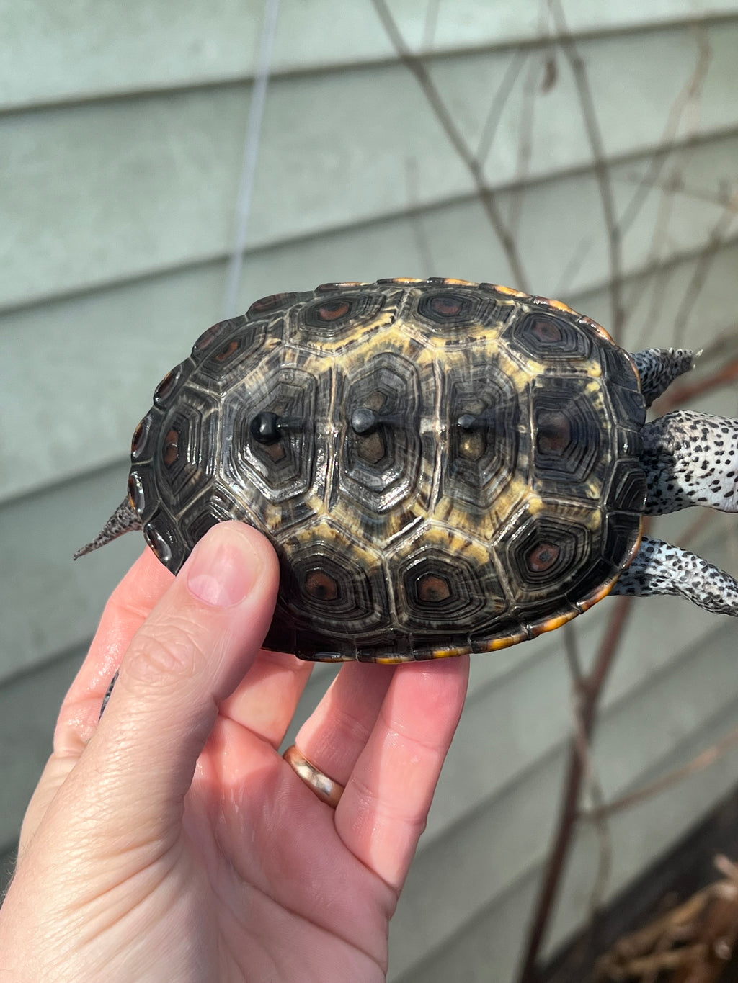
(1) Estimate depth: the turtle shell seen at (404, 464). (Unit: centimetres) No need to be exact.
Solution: Depth: 20 centimetres.
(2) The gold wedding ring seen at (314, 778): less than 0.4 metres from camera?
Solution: Yes
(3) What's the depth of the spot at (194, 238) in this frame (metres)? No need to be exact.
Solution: Maybe 0.29 metres.
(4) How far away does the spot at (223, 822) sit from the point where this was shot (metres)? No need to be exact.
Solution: Depth: 0.24 metres.
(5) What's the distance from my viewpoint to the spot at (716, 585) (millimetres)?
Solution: Looks like 237 millimetres.
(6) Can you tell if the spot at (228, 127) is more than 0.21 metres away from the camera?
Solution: Yes
